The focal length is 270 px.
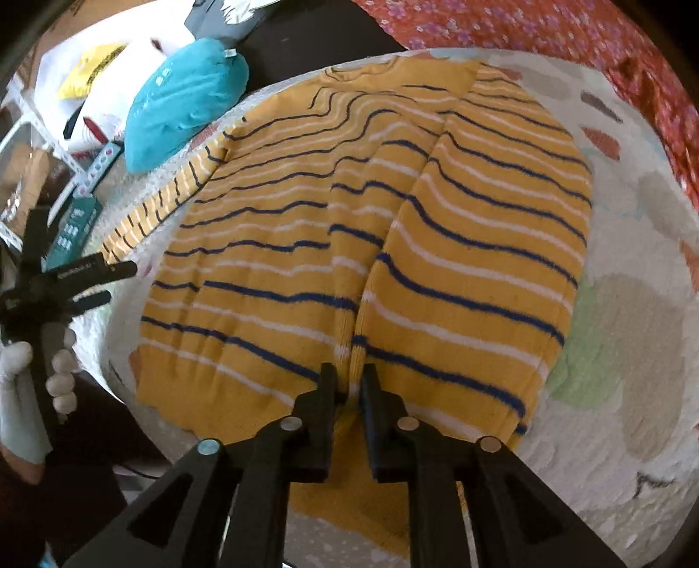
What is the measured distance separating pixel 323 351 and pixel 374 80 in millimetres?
355

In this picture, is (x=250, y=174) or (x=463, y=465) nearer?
(x=463, y=465)

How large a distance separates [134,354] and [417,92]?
1.366ft

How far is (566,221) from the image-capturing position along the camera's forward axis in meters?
0.121

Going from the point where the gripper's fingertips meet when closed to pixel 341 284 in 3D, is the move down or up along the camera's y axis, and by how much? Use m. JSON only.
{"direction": "up", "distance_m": 0.045}

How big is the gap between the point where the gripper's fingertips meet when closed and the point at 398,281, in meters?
0.053

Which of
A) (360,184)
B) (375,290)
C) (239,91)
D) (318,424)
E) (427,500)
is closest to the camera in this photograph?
(427,500)

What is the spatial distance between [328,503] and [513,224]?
18.2cm

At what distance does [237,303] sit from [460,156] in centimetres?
19.0

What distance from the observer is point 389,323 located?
12.6 centimetres

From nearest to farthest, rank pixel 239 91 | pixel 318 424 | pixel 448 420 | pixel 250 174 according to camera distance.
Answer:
pixel 318 424 → pixel 448 420 → pixel 250 174 → pixel 239 91

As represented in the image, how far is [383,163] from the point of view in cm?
16.2

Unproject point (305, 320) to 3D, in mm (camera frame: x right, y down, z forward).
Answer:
(-22, 10, 146)

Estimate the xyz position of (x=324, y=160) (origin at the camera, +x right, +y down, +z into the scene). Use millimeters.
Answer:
(-17, -122, 210)

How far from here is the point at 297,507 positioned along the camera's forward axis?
0.105m

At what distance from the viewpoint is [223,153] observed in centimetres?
30.6

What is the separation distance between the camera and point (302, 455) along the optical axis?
68 millimetres

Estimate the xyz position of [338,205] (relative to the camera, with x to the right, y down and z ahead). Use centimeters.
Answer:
(-0.4, -6.1, 16.5)

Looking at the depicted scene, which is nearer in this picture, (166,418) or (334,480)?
(334,480)

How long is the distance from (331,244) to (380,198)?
0.041 m

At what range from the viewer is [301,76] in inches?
16.59

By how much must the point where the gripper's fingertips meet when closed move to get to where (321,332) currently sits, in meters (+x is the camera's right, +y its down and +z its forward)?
(-0.013, -0.020, 0.009)

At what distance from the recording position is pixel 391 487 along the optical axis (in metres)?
0.096

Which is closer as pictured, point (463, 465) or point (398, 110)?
point (463, 465)

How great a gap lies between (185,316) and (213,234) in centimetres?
8.4

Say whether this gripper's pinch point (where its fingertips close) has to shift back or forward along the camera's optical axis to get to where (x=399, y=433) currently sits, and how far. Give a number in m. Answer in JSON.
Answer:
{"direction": "back", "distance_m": 0.056}

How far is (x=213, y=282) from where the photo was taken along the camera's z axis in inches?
7.90
